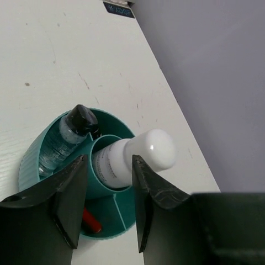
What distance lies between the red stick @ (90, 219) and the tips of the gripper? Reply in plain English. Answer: Distance from the fingertips to the red stick @ (90, 219): 10.7 centimeters.
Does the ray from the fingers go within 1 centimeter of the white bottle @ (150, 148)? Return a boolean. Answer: false
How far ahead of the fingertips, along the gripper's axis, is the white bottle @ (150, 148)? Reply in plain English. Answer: The fingertips would come level with the white bottle @ (150, 148) after a forward move of 1.8 centimeters.
